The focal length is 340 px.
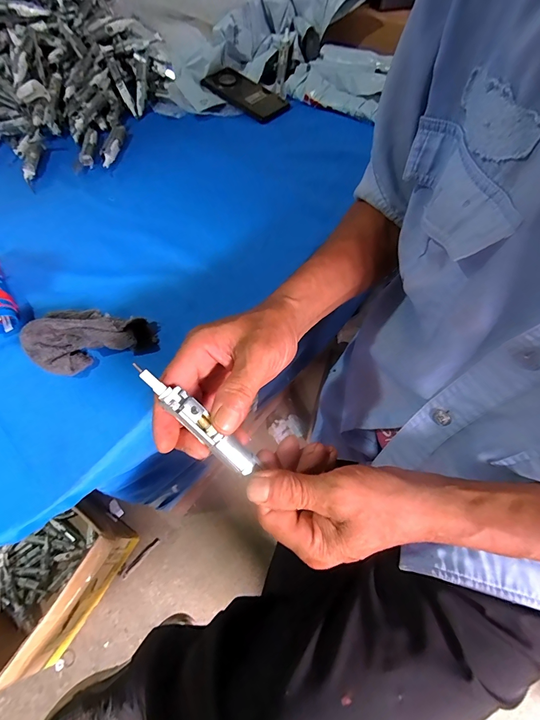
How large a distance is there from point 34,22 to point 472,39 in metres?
0.76

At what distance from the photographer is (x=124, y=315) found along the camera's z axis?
1.289 feet

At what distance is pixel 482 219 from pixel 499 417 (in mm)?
150

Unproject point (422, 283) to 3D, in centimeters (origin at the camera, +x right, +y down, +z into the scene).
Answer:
(13.0, -6.5, 28.8)

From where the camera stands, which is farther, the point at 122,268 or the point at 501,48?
the point at 122,268

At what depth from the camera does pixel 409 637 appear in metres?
0.27

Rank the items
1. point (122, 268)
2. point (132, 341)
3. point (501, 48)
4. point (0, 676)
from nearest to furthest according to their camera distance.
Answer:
point (501, 48), point (132, 341), point (122, 268), point (0, 676)

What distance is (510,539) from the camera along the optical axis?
224 mm

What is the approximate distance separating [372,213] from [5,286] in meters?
0.43

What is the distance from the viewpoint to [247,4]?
0.61 metres

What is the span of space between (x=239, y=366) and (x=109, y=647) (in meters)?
0.86

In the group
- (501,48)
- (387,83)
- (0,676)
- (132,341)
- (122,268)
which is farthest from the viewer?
(0,676)

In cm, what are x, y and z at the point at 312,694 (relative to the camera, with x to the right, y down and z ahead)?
(3.1, 24.3, 24.6)

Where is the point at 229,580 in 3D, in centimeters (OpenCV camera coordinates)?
(-9.6, 52.0, 79.8)

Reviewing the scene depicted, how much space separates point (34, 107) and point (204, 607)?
103.8 centimetres

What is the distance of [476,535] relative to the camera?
0.740 ft

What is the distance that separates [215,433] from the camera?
0.24 meters

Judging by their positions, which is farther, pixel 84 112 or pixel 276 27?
pixel 276 27

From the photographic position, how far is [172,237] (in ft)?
1.53

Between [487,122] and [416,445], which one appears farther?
[416,445]

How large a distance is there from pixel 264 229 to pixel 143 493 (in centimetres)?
48.0

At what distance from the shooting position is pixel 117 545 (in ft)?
2.47

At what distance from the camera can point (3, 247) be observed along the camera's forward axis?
46.4cm
